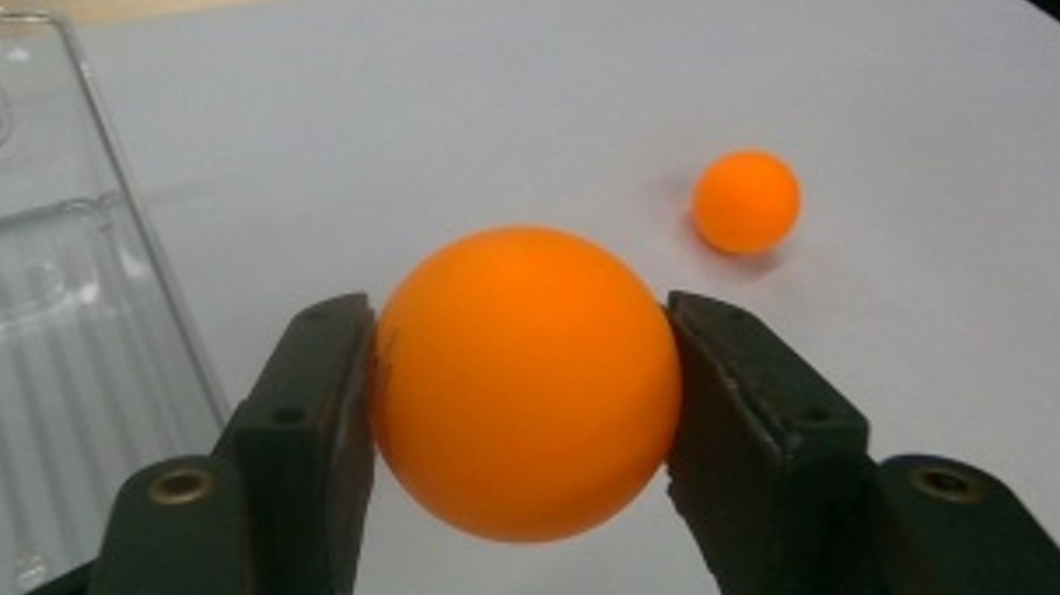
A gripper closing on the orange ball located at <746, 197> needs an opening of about 3.8 cm.
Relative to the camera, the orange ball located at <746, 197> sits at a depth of 28.0 cm.
